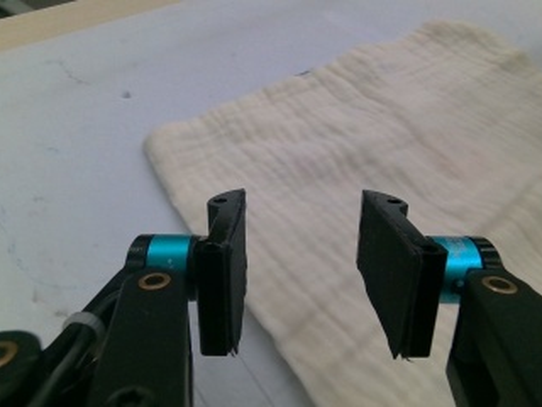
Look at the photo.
The distance between the lens and the spot at 21,306 is 15.3 cm.
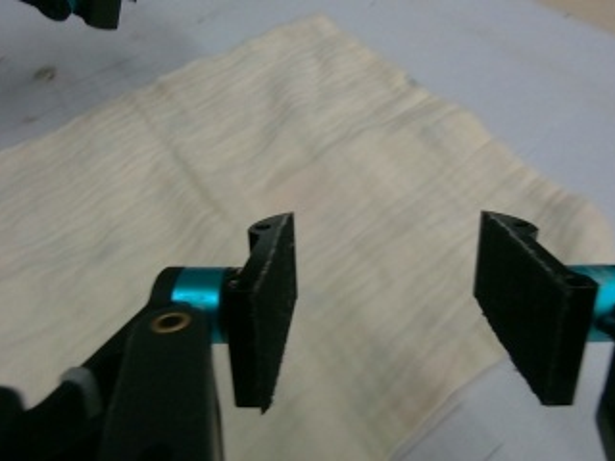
The distance between the lens and the spot at 410,137 is 24.5 cm.
